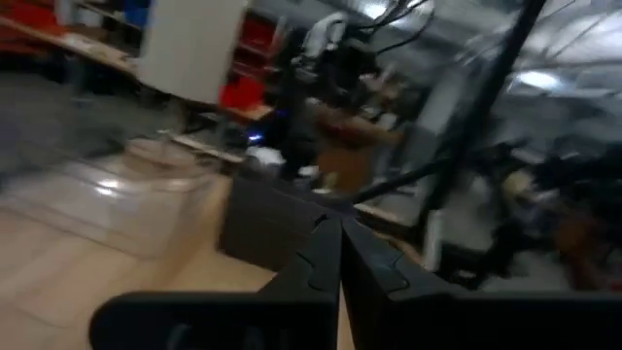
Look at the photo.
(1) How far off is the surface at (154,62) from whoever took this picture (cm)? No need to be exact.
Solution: 61 cm.
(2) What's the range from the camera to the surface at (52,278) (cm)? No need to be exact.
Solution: 32 cm.
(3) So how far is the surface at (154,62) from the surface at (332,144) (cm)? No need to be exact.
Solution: 230 cm.
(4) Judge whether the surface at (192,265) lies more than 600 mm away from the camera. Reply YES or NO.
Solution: NO.
